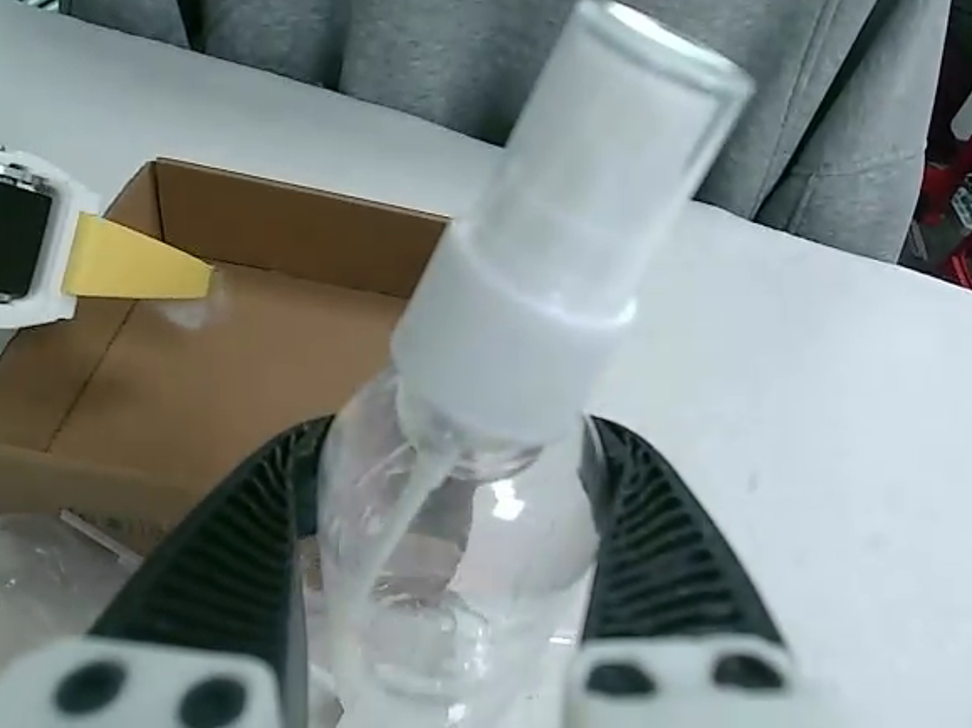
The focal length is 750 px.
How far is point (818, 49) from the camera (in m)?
0.44
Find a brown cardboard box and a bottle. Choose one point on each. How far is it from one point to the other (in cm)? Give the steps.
Brown cardboard box: at (113, 413), depth: about 30.0 cm
Bottle: at (460, 460), depth: about 11.1 cm
Difference across the image: about 14.0 cm
Depth difference = 30.0 - 11.1 = 18.9 cm
Straight-line distance = sqrt(difference across the image^2 + depth difference^2) = sqrt(14.0^2 + 18.9^2) = 23.5 cm
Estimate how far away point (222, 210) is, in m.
0.35
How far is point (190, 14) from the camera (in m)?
0.53
